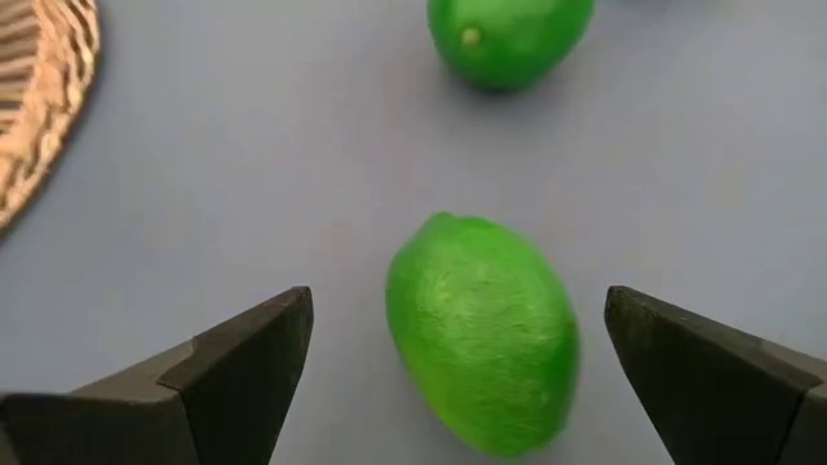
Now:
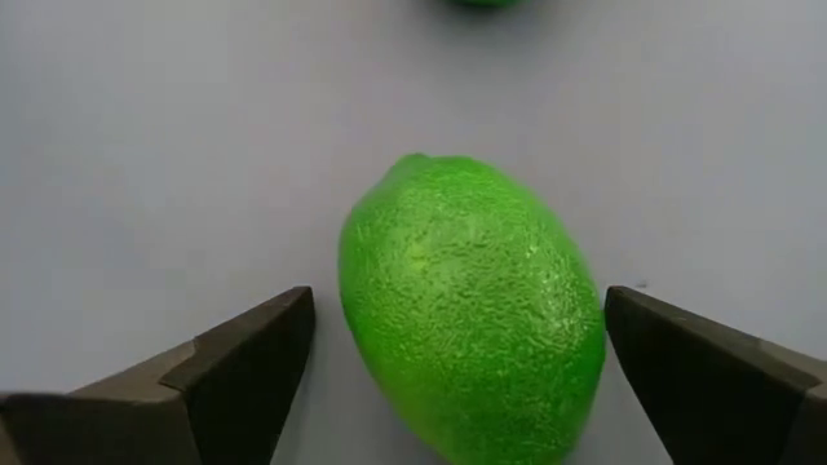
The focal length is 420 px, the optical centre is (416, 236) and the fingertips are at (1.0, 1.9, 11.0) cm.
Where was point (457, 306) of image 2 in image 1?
[469, 324]
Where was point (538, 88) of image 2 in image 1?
[547, 155]
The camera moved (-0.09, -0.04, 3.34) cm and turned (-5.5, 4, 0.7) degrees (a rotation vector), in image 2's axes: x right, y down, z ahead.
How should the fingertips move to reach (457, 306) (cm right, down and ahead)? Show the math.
Same point in image 1: (469, 324)
Lens distortion: small
With the camera's turn undone = (469, 324) rotated by (5.5, -4, -0.7) degrees = (440, 282)
Disparity in y = 282 - 306 = -24 px
Pixels from centre = 282 - 236 = 46 px
Depth = (focal length * move down - pixels from centre * move ahead) / disparity = (420 * (-0.04) - 46 * 3.34) / (-24) = (-16.8 - 153.64) / (-24) = -170.44 / (-24) = 7.1 cm
Right of the camera = (x - centre x) * depth / focal length = (457 - 416) * 7.1 / 420 = 0.7 cm
Down from the camera = (y - centre y) * depth / focal length = (306 - 236) * 7.1 / 420 = 1.2 cm
Offset = (right, down, depth) - fingertips = (0.7, 1.2, 7.1) - (1.0, 1.9, 11.0) = (-0.3, -0.7, -3.9) cm
If I closed now, would that point be between the fingertips? no
